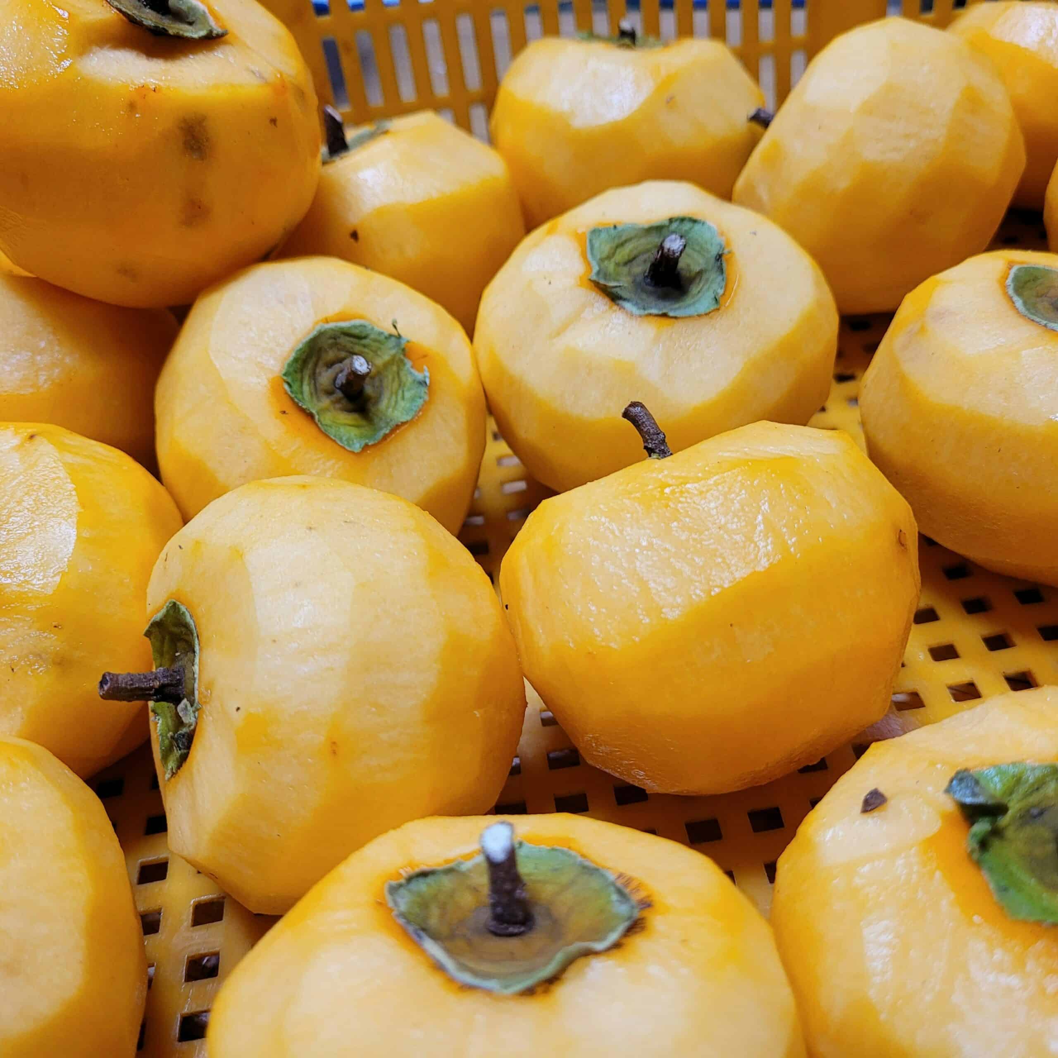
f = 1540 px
[INFO] estimated depth of the persimmon stem located at [505, 883]: 8 inches
[INFO] the yellow persimmon located at [320, 680] vs the green calyx located at [512, 912] farther: the yellow persimmon
[INFO] the yellow persimmon located at [320, 680] span across: 3 inches
